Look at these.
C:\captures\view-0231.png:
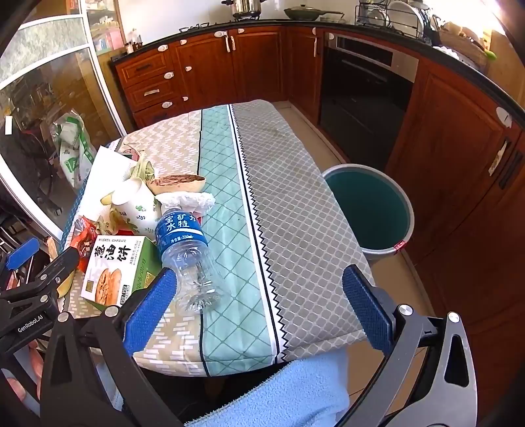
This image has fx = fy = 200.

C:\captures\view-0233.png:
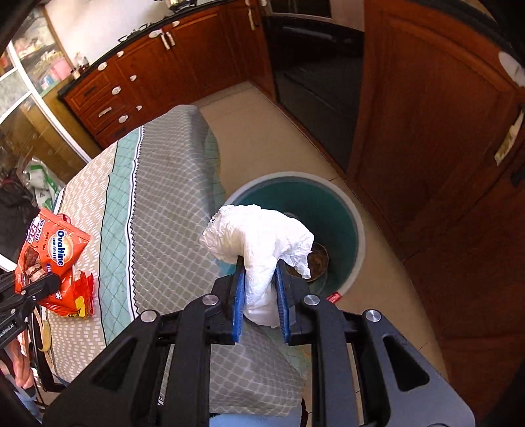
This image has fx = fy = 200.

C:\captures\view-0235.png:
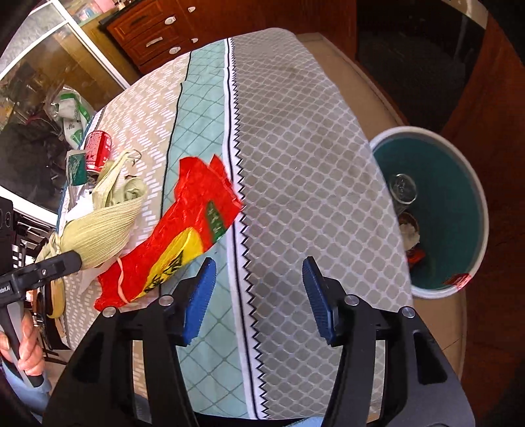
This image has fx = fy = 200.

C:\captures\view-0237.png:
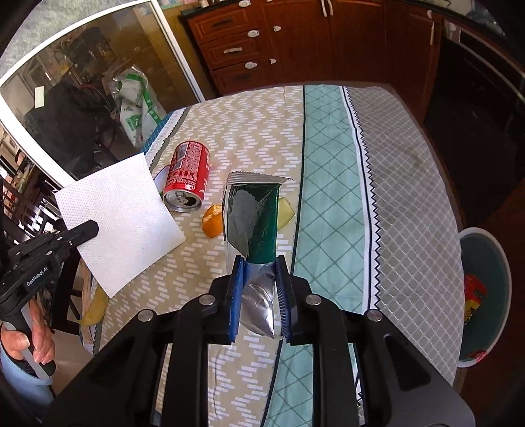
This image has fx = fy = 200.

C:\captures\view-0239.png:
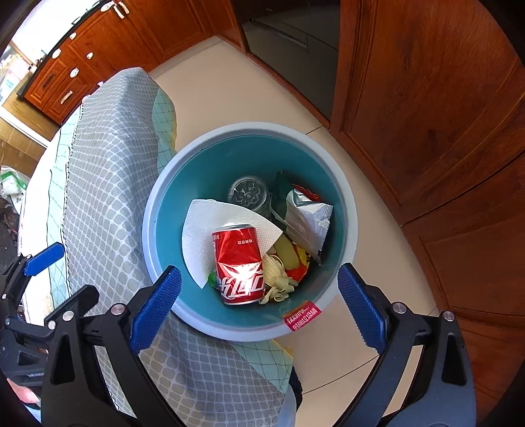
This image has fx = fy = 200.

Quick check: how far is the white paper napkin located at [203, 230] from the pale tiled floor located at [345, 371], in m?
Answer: 0.637
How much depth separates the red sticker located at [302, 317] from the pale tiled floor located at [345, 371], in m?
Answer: 0.303
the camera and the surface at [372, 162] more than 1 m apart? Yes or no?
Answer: no
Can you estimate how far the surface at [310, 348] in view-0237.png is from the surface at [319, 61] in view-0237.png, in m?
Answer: 1.395
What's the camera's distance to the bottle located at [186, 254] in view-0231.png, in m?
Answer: 0.205
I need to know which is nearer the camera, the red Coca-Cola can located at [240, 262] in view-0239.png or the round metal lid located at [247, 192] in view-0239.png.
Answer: red Coca-Cola can
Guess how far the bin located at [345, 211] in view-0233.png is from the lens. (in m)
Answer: 0.300
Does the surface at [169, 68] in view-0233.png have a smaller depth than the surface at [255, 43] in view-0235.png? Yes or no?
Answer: no
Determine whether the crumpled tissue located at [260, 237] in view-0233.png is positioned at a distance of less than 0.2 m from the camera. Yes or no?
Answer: yes
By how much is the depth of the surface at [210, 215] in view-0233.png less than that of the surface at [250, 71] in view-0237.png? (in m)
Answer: 0.816
